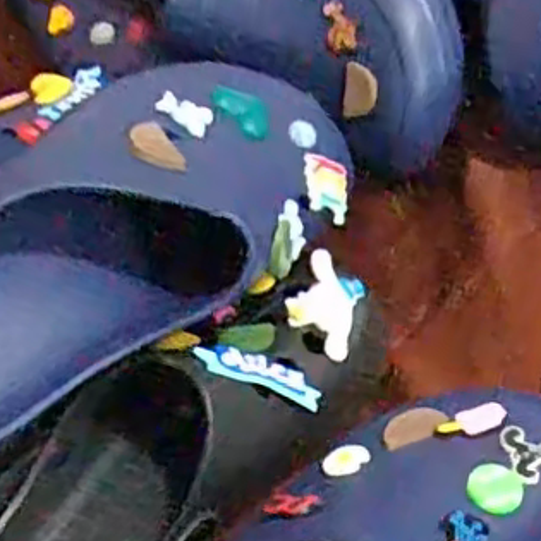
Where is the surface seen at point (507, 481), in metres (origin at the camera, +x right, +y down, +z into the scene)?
(0.100, 0.089, 0.391)

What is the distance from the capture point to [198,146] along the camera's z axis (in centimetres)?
46.4

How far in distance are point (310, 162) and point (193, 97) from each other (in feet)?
0.217

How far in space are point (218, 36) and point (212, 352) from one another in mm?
251

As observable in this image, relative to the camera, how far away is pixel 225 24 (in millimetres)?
610

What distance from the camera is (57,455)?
0.463 metres

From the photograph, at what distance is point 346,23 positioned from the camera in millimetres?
589

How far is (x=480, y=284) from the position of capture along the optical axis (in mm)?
583

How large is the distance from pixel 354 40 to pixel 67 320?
26.4 cm

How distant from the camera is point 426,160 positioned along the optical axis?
0.608m

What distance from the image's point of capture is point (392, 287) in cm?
58.3

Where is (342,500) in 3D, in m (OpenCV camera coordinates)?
(0.032, 0.103, 0.417)

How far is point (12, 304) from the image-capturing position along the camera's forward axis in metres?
0.415

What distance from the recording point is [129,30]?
712 millimetres

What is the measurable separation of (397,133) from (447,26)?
7.1 cm

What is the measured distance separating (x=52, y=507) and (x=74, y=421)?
1.70 inches

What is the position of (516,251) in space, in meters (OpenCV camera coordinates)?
(0.154, -0.011, 0.597)

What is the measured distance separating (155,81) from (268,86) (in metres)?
0.067
